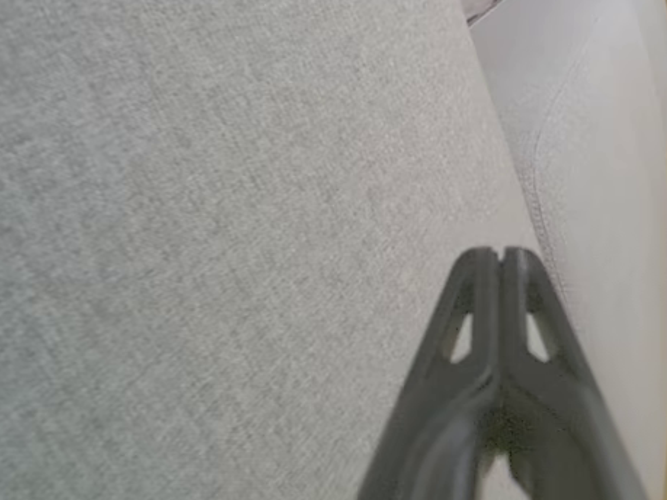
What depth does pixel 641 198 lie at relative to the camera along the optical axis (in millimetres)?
952

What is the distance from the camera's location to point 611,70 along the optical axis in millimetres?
949

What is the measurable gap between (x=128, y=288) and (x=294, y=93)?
8.9cm

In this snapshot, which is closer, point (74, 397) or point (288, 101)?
point (74, 397)

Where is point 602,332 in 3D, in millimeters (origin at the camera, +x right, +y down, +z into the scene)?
(260, 82, 660)

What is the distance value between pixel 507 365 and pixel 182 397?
0.113 m

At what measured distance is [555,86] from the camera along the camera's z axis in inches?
29.24

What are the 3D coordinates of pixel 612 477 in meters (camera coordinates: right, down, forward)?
(0.025, 0.021, 0.062)

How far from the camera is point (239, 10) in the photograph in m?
0.215

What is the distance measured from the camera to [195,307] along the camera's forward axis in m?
0.182

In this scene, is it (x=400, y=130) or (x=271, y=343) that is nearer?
(x=271, y=343)

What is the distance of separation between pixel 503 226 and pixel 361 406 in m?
0.184

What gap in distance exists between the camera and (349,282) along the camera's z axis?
235 mm

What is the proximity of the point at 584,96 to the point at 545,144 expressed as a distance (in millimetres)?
198

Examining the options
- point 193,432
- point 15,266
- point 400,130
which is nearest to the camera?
point 15,266

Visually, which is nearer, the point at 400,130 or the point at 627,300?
the point at 400,130

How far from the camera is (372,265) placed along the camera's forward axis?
248mm

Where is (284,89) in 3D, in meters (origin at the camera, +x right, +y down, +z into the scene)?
(-0.015, -0.050, 0.225)

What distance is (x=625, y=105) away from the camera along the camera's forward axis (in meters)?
0.978

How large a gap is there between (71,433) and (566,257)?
0.526 metres

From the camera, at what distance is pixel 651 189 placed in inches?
41.66

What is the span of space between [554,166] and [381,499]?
61.5 cm

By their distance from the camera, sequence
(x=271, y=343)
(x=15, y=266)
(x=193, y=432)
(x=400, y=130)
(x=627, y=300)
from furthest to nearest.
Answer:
(x=627, y=300), (x=400, y=130), (x=271, y=343), (x=193, y=432), (x=15, y=266)
